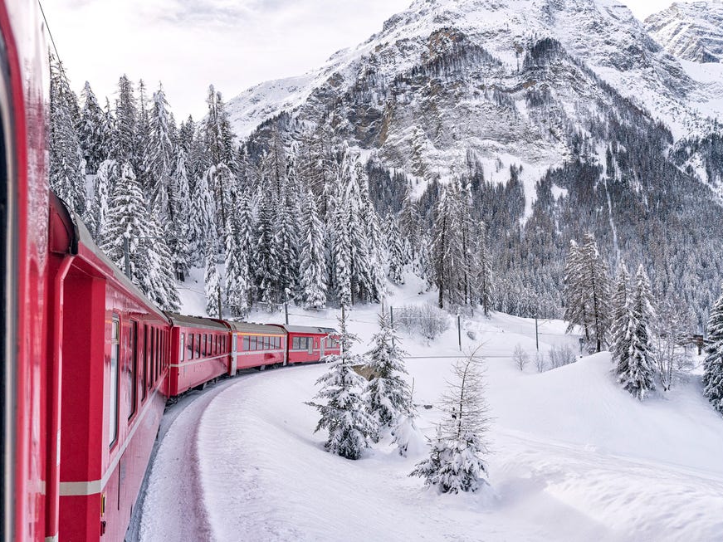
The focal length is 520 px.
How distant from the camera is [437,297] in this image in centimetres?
6841

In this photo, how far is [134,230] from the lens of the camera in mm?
29909

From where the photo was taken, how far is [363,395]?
18.7 meters

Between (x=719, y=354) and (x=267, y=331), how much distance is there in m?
32.2

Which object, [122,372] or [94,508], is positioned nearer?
[94,508]

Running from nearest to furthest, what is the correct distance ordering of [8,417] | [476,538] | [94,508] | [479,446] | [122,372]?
1. [8,417]
2. [94,508]
3. [122,372]
4. [476,538]
5. [479,446]

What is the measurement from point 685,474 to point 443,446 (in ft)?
30.0

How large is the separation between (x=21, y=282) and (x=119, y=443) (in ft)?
14.1

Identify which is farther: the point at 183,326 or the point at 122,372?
the point at 183,326

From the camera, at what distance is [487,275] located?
74917 millimetres

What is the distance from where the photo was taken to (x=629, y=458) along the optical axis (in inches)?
991

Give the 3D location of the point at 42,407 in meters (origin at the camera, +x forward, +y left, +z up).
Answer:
(1.48, 0.92, -0.40)

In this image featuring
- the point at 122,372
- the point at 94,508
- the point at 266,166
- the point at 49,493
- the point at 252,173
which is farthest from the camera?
the point at 252,173

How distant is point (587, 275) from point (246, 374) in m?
36.8

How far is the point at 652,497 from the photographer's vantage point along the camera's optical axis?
11256 mm

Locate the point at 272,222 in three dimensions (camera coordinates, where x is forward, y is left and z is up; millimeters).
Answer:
(55600, 9561, 5269)

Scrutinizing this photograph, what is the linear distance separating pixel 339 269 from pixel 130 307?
49564 mm

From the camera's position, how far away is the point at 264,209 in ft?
178

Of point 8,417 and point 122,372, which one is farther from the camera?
point 122,372

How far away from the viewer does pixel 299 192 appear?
60.5 meters

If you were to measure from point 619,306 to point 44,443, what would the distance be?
48529 mm

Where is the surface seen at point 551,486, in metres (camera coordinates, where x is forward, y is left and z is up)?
(13.43, -4.84, -5.50)

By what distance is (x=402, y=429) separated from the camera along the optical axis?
61.8 ft
